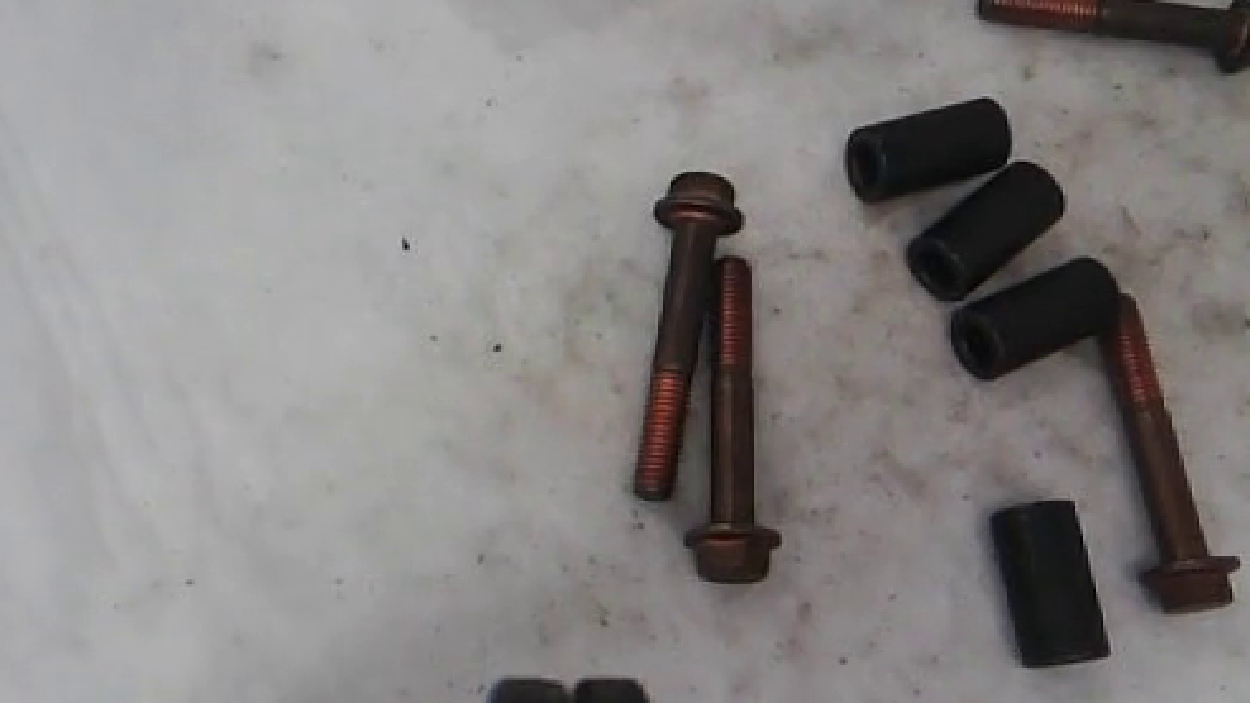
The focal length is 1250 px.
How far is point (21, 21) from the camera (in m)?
0.282
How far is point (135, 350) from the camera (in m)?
0.265
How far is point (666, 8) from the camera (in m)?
0.304
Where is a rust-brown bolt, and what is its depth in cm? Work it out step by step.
Pixel: (1190, 582)
Edge pixels: (1104, 353), (1206, 609)
Apparent size = sqrt((1206 - 1104)^2 + (609 - 353)^2) = 276 px
True size ≈ 6.0 cm
Depth = focal length * true size / apparent size = 1250 * 6.0 / 276 = 27.2 cm
